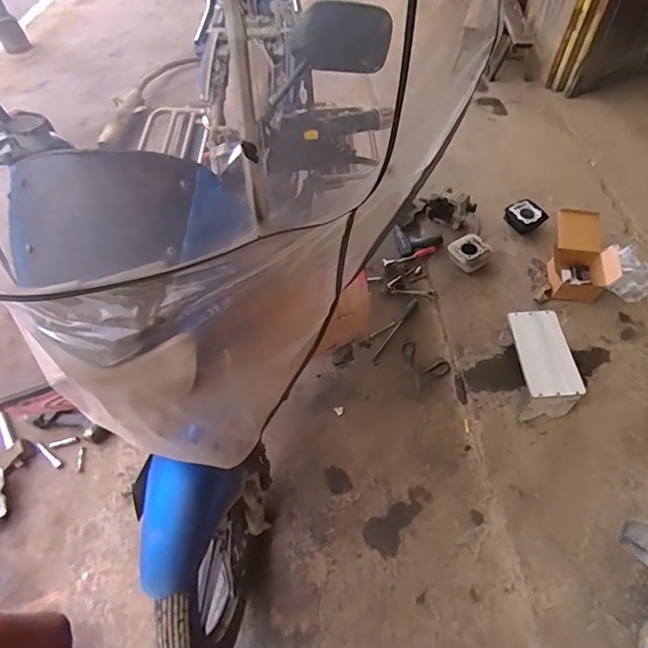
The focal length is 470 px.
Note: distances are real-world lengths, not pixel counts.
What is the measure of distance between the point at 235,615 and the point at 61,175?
1077 mm

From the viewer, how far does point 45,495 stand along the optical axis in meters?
1.52

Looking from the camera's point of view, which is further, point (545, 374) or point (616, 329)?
point (616, 329)

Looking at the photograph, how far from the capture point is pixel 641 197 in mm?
2092

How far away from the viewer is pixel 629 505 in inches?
52.38

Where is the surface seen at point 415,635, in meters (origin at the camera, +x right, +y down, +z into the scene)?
(0.246, 0.824, 1.258)

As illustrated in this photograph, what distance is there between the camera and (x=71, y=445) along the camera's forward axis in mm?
1598

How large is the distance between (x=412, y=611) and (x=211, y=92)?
5.355 ft

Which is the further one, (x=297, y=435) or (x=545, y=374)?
(x=297, y=435)

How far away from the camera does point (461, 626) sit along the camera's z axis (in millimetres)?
1259

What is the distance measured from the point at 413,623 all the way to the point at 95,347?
1.15 m

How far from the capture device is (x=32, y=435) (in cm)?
159.0

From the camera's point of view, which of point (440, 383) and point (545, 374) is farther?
point (440, 383)

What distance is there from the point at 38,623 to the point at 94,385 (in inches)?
11.33

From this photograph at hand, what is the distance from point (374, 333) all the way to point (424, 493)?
602mm

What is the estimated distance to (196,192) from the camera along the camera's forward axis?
585 millimetres

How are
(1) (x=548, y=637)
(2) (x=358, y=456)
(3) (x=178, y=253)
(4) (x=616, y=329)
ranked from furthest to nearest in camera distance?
(4) (x=616, y=329)
(2) (x=358, y=456)
(1) (x=548, y=637)
(3) (x=178, y=253)

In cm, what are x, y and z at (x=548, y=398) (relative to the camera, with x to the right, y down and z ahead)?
(67.7, 22.6, 136.4)

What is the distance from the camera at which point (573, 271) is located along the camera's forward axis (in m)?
1.75

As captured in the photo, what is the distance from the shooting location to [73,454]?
158.6 cm

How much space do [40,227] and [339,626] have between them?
1.20 m

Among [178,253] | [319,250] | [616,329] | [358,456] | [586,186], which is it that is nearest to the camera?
[178,253]

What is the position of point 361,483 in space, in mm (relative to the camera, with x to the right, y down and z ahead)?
(117, 487, 1449)
